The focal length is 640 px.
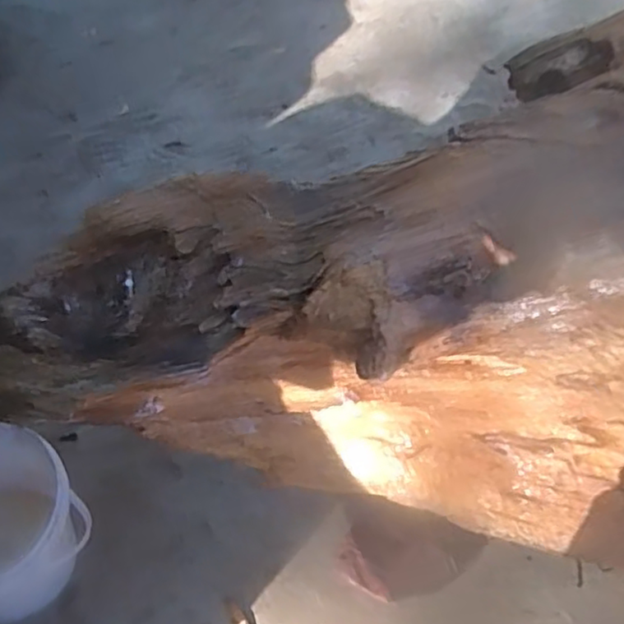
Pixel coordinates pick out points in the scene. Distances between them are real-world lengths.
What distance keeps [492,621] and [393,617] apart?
3.97 inches

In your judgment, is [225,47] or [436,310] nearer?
[436,310]

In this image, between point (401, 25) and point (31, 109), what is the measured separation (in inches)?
30.24

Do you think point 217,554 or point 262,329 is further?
point 217,554

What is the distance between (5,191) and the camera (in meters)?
0.960

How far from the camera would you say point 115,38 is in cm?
125.5

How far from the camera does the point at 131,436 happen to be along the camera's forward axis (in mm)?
719

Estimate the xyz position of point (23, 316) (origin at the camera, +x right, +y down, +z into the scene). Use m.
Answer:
(-0.142, 0.003, 0.299)

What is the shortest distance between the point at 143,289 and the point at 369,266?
0.358 ft

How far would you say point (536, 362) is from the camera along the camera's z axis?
29.0cm

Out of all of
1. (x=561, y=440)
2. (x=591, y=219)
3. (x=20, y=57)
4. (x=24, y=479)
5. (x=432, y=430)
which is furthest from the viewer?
(x=20, y=57)

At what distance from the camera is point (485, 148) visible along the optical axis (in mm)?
284

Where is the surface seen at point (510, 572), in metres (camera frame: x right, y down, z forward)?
(0.199, 0.272, 0.693)

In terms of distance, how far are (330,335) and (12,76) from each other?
1146mm

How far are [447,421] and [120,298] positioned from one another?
17.7cm

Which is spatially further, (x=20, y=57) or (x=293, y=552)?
(x=20, y=57)

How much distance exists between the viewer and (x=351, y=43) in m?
1.342

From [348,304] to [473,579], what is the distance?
0.512 m

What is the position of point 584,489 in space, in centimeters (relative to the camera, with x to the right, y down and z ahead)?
(12.3, 8.4, 31.8)

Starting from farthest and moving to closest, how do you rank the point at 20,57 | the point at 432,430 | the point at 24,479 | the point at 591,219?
the point at 20,57
the point at 24,479
the point at 432,430
the point at 591,219

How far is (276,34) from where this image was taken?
131.4 centimetres

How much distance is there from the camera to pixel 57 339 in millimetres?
295

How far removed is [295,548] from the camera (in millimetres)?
666
